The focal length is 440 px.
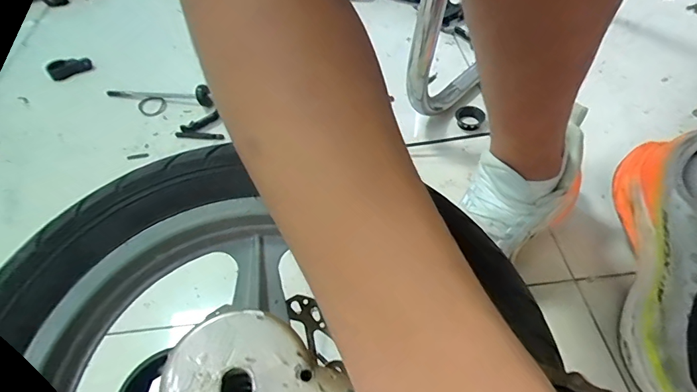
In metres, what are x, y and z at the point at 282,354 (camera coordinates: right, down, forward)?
(-0.025, 0.060, 0.164)

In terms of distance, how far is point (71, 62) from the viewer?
710mm

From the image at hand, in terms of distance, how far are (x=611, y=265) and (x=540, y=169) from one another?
0.18 m

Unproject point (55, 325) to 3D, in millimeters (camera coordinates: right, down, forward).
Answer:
(-139, 61, 206)

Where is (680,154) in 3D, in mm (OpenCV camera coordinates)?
(305, -38, 401)

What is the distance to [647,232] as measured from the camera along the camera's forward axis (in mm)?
423

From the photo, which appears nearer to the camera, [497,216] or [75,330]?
[75,330]

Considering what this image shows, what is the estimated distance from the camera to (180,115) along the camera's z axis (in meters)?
0.65

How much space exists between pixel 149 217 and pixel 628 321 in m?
0.42

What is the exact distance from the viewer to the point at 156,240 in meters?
0.23

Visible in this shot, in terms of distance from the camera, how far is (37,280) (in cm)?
20.9

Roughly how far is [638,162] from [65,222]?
50.2 centimetres

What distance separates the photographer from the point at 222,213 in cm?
23.6

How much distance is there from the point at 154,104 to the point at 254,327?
59.7cm

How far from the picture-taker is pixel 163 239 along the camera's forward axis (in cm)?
22.8

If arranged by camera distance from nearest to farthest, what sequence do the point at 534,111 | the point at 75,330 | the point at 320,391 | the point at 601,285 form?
the point at 320,391 < the point at 75,330 < the point at 534,111 < the point at 601,285

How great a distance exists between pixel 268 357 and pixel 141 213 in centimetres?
11.4

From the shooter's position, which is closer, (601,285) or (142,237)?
(142,237)

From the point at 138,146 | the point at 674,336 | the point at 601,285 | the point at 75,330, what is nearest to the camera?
the point at 75,330

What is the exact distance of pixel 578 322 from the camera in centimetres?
44.0

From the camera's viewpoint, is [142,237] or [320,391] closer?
[320,391]

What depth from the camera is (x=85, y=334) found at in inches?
8.46
